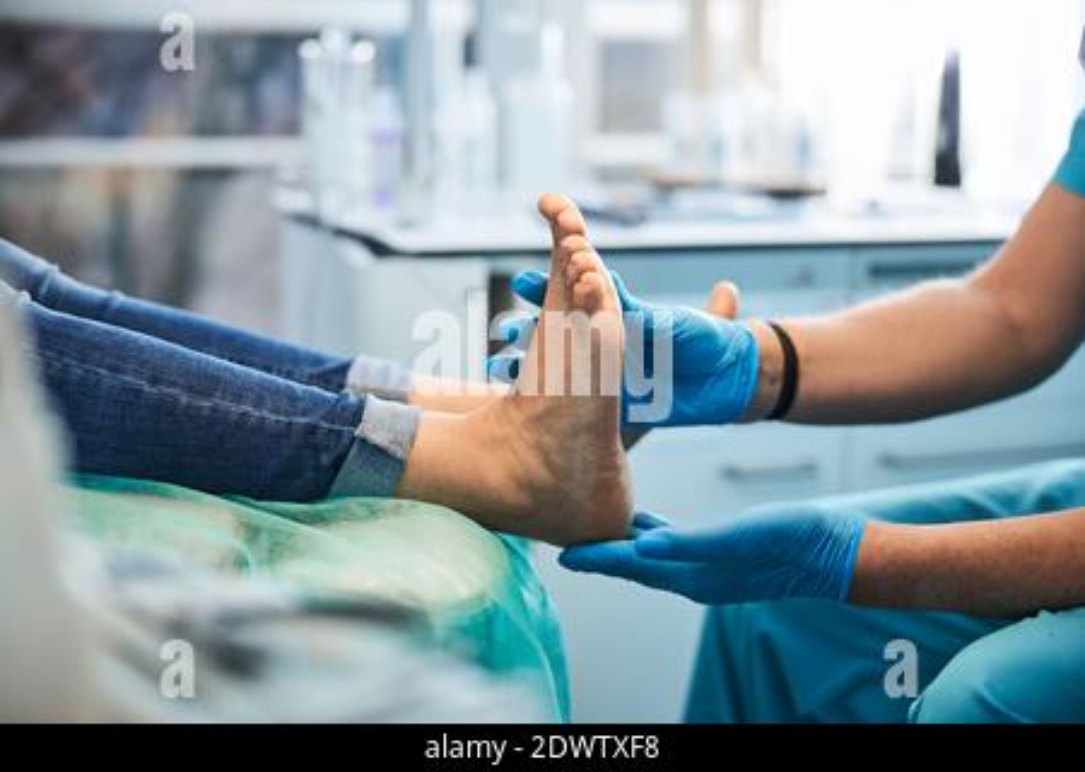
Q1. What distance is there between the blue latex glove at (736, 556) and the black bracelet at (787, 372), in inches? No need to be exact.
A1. 9

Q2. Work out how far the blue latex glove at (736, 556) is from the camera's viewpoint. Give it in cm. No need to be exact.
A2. 135

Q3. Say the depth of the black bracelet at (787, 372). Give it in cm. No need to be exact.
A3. 154

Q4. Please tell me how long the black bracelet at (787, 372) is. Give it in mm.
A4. 66

